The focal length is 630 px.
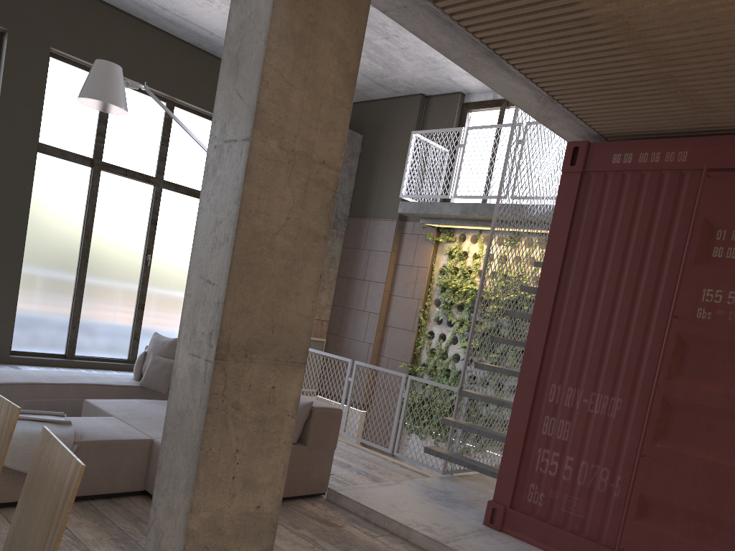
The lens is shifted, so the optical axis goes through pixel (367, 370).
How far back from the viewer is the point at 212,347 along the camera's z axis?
2754 millimetres

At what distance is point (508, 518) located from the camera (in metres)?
5.02

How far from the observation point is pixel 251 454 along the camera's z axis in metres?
2.98

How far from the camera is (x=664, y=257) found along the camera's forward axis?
4.34 meters

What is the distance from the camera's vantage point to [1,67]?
8022mm

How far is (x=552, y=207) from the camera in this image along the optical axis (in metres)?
7.38

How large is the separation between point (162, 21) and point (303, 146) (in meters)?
7.76

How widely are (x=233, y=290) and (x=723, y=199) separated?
10.7 ft

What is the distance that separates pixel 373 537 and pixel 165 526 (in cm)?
208

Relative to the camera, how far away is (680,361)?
4206 millimetres

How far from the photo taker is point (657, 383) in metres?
4.28

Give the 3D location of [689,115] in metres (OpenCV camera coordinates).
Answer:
(2.08, -1.64, 4.06)

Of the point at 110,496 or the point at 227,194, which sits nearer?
the point at 227,194

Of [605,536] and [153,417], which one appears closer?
[605,536]

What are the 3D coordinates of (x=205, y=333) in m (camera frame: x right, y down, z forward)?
(-0.72, -0.16, 2.80)

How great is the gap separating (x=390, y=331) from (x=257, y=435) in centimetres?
730

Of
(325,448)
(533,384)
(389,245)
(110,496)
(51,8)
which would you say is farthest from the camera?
(389,245)

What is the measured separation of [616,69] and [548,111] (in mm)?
857

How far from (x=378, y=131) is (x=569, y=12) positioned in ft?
25.4

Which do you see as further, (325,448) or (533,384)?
(325,448)

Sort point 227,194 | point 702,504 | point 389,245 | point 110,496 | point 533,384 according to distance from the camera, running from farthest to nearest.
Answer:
point 389,245 → point 533,384 → point 110,496 → point 702,504 → point 227,194

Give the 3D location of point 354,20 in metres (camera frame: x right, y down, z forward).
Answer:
(-0.06, -1.61, 2.90)

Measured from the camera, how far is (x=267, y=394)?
9.78 feet
